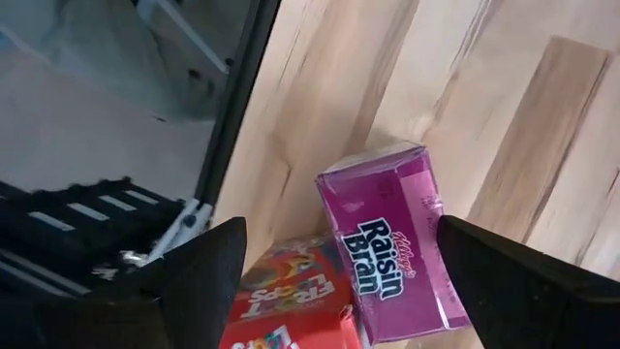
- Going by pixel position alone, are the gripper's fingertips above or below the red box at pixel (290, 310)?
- above
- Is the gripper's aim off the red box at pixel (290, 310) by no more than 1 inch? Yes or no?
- no
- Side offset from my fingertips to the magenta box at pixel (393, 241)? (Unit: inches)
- 0.7 inches right
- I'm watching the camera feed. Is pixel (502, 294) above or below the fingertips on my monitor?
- below
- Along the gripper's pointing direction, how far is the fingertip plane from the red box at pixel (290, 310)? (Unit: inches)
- 0.3 inches
